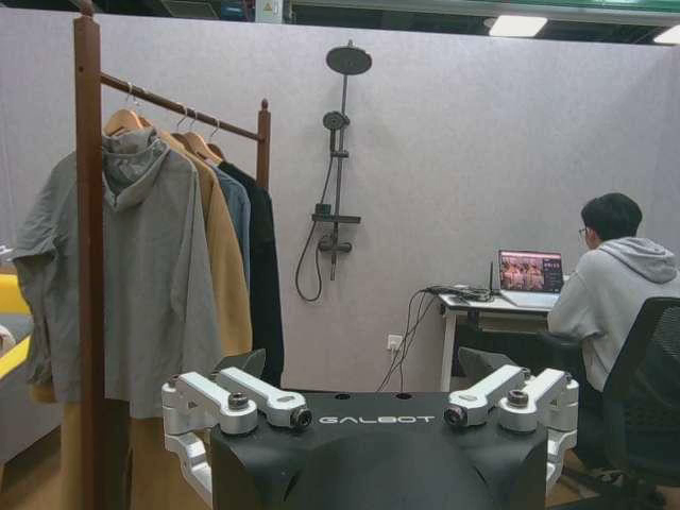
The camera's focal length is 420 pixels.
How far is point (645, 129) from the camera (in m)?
2.407
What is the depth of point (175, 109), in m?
1.156
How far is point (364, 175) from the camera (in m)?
2.458
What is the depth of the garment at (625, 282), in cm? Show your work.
Actual size: about 42.8 cm
Endpoints: (579, 339), (656, 244)
Size in pixels = sqrt((656 - 579)^2 + (339 - 244)^2) = 122 px
Depth = focal length * actual size / size in pixels = 420 * 42.8 / 122 = 147.3 cm
